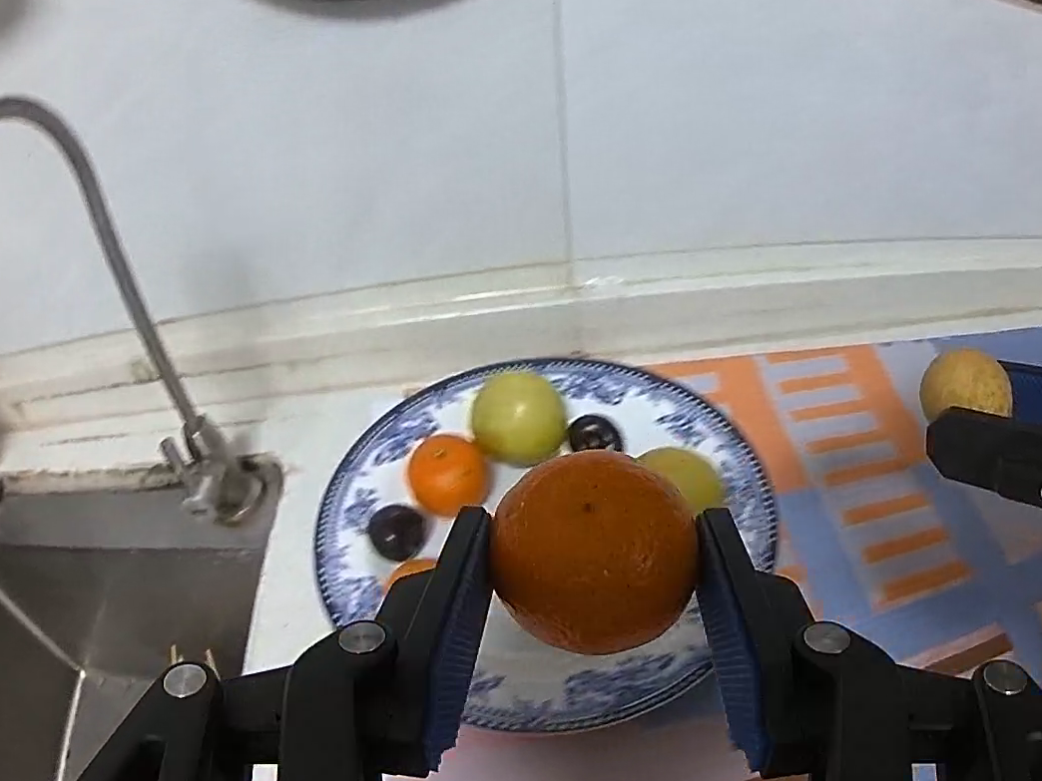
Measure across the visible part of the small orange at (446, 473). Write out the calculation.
Real size ≈ 3.8 cm
Endpoints: (412, 491), (483, 455)
Size in the image = √((483 - 412)² + (491 - 455)²) = 80 px
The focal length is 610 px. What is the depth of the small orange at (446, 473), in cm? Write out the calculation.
Distance from the camera = focal length · real size / size in the image = 610 · 3.8 / 80 = 29.0 cm
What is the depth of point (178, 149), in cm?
27.4
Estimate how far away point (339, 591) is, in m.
0.241
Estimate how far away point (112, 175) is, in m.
0.271
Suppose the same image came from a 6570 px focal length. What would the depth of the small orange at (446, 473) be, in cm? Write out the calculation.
Distance from the camera = focal length · real size / size in the image = 6570 · 3.8 / 80 = 312.1 cm
